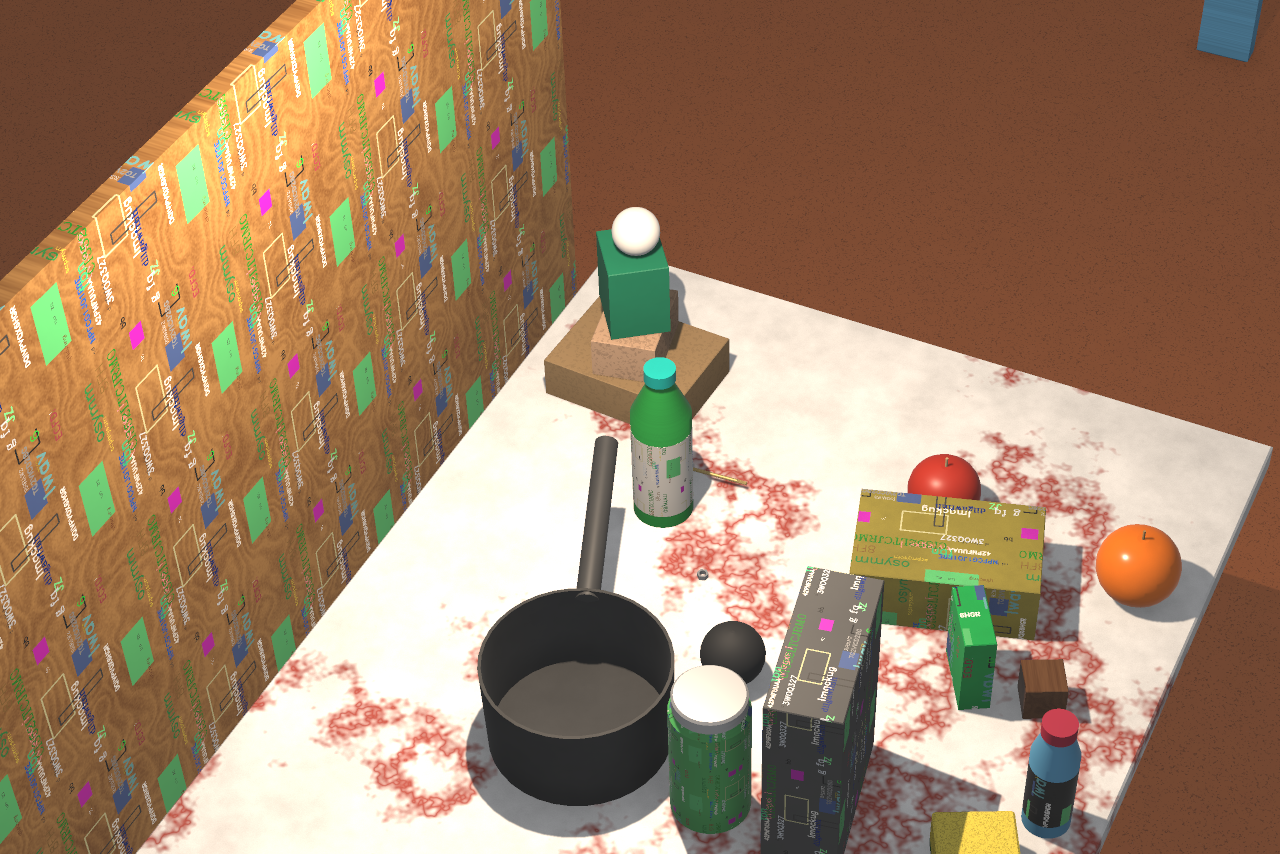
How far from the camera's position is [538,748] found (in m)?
1.994

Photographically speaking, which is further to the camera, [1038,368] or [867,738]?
[1038,368]

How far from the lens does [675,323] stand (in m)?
2.405

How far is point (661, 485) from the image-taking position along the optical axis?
7.346ft

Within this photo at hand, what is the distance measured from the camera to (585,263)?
3.823m

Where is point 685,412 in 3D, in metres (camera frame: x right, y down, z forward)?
(0.042, -0.013, 2.199)

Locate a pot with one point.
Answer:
(579, 678)

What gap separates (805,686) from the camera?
6.085 feet

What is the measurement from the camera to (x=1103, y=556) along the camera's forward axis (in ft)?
7.105

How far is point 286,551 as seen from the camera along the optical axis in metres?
2.221

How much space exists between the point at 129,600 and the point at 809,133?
7.490 feet

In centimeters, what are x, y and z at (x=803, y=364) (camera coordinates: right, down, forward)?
(16.9, -6.4, 244.2)

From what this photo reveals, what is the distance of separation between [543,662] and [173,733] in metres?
0.338

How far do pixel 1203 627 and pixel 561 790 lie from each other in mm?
1463

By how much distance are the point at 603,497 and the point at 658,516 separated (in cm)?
12.8

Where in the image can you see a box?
(971, 647)

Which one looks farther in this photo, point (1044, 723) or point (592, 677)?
point (592, 677)

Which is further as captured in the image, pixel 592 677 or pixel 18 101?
pixel 18 101

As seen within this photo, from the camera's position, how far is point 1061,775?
6.382ft
